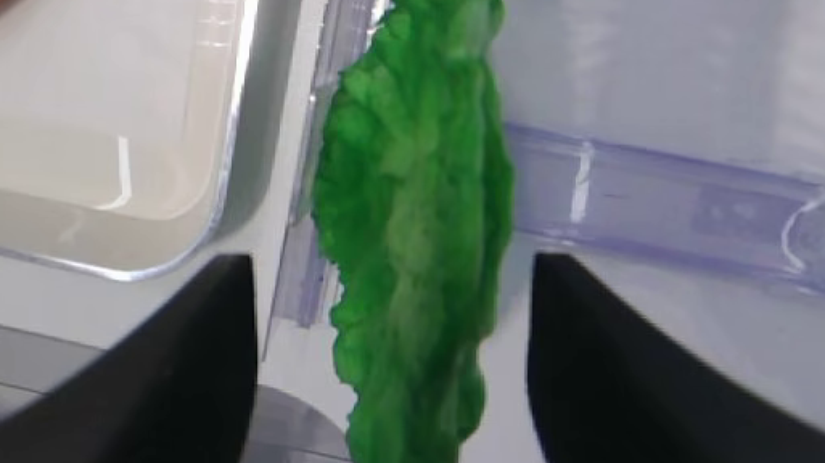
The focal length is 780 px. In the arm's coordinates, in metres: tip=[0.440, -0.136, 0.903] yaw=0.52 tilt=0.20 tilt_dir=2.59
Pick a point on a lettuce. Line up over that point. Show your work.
Lettuce: pixel (420, 267)
Going straight down, the gripper lands at: (405, 242)
Offset right in the picture ≈ 0.002 m
Offset up in the picture ≈ -0.004 m
Picture right, in the arm's axes = (cos(yaw), sin(yaw)) = (cos(0.52), sin(0.52)) = (0.868, 0.497)
Picture up, in the arm's axes = (-sin(yaw), cos(yaw)) = (-0.497, 0.868)
Move = offset right × picture right + offset up × picture up = 0.002 × (0.868, 0.497) + (-0.004) × (-0.497, 0.868) = (0.004, -0.002) m
New position = tip + move = (0.440, -0.136) + (0.004, -0.002) = (0.444, -0.138) m
Length of the move = √(0.004² + (-0.002)²) = 0.004 m
Lined up already (within 0.02 m)? 0.004 < 0.02, so yes
